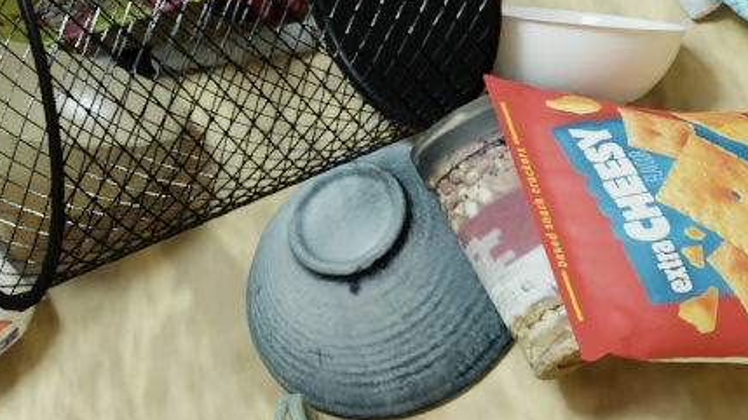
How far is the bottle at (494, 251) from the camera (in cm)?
64.8
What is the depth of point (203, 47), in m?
0.83
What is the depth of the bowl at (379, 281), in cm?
69.6
